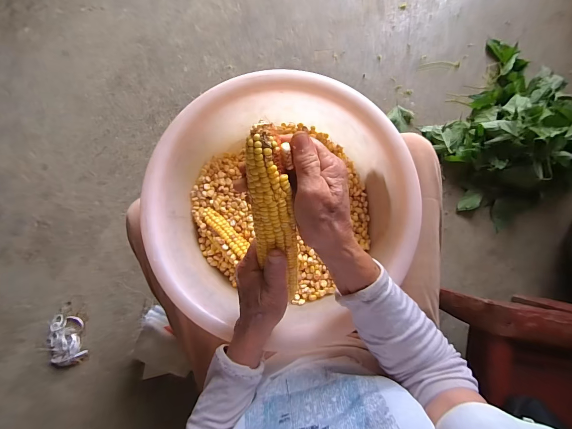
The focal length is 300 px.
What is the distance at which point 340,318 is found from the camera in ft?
1.295

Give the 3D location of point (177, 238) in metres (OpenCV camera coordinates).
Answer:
(-0.162, 0.035, 0.441)

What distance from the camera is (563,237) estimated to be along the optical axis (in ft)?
2.390

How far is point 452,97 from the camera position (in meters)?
0.817

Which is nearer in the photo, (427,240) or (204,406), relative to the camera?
(204,406)

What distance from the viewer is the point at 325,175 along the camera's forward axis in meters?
0.257

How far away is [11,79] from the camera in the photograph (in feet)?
2.851

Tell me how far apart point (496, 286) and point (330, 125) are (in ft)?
2.064

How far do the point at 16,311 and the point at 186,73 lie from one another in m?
0.817

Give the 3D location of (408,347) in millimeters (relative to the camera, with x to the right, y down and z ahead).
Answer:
(130, 141, 314)

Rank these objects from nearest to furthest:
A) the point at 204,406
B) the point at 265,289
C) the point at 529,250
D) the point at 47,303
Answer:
the point at 265,289
the point at 204,406
the point at 529,250
the point at 47,303

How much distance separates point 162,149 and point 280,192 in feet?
0.757

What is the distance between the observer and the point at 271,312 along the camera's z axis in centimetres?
32.1

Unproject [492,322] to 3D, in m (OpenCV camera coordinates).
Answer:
(0.321, 0.169, 0.461)

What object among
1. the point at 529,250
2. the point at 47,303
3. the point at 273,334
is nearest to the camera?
the point at 273,334

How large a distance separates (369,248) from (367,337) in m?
0.156

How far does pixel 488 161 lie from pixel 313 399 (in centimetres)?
68.8

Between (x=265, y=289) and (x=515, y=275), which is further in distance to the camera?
(x=515, y=275)

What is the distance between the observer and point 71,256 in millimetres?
822

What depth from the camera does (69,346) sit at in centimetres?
78.7

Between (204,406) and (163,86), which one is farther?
(163,86)

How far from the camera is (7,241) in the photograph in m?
0.830

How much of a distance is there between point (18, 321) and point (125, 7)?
0.953 metres
